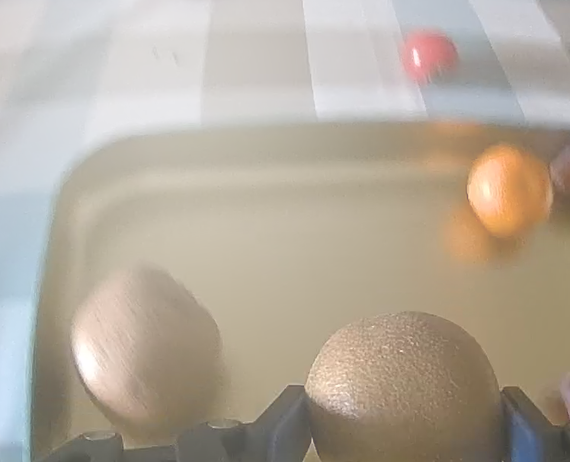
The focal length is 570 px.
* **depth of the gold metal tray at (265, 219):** 25.9 cm
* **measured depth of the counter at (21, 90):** 31.6 cm
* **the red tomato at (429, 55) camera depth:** 30.8 cm
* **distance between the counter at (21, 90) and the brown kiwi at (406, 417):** 30.3 cm
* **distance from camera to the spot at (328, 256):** 25.0 cm
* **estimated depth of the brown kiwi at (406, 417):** 11.6 cm
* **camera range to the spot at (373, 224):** 26.0 cm
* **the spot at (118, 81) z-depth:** 32.0 cm
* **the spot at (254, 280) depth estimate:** 24.2 cm
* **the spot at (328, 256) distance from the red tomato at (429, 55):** 14.1 cm
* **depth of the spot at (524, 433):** 10.5 cm
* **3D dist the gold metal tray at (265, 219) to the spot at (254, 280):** 3.2 cm
